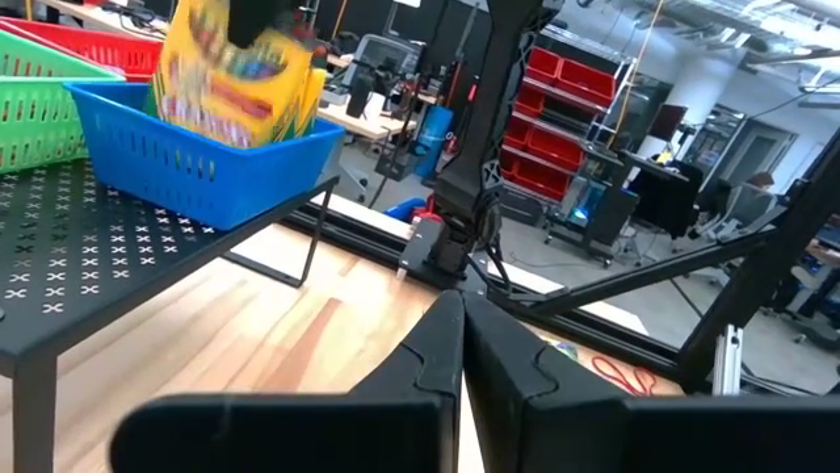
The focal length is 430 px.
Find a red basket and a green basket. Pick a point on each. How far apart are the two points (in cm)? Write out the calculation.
Red basket: pixel (549, 146), depth: about 396.5 cm
Green basket: pixel (42, 138), depth: about 23.7 cm
Difference across the image: about 161.4 cm
Depth difference = 396.5 - 23.7 = 372.8 cm
Distance = sqrt(difference across the image^2 + depth difference^2) = sqrt(161.4^2 + 372.8^2) = 406.2 cm
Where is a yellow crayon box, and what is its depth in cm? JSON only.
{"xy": [229, 91], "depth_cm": 26.5}
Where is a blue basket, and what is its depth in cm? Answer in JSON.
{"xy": [217, 183], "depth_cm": 23.6}
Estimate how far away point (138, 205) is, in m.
0.250
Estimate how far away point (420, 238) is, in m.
0.652
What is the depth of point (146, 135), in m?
0.229
